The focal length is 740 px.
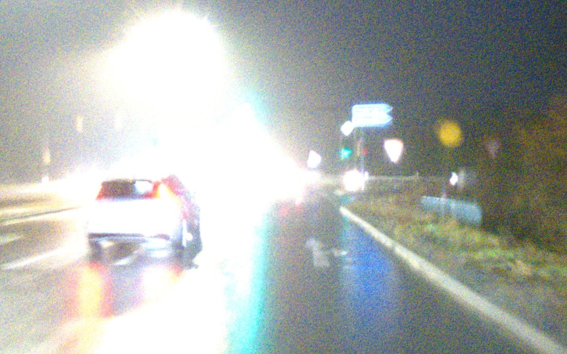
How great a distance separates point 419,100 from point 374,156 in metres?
4.59

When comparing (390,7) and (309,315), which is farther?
(390,7)

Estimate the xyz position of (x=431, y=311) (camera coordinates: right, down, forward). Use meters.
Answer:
(1.65, 1.43, 8.17)

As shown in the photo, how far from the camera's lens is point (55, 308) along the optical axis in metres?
8.15

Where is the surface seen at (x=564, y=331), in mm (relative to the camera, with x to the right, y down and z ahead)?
(2462, 1288, 6394)

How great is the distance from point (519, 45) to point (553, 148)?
27.0m

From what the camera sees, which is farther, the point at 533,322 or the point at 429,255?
the point at 429,255

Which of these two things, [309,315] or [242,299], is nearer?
[309,315]

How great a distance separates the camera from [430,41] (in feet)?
156

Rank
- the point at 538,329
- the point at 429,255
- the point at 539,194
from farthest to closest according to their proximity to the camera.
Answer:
the point at 539,194 > the point at 429,255 > the point at 538,329

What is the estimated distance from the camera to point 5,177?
7248cm

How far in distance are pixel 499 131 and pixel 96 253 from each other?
3357 cm

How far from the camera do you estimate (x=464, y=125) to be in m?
18.8

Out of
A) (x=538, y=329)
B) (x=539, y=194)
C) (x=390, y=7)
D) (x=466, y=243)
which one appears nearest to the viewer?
(x=538, y=329)

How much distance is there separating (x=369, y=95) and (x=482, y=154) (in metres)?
9.11

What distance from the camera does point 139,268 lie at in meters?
12.3

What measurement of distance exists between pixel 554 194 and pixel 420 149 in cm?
3349

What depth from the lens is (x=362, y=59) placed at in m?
48.2

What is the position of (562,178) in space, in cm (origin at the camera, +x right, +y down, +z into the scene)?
(561, 2, 1463)

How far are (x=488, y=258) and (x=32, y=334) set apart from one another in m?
6.79

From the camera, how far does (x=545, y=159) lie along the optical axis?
1478 centimetres

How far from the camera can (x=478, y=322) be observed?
25.7 ft

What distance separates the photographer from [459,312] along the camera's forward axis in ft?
26.6
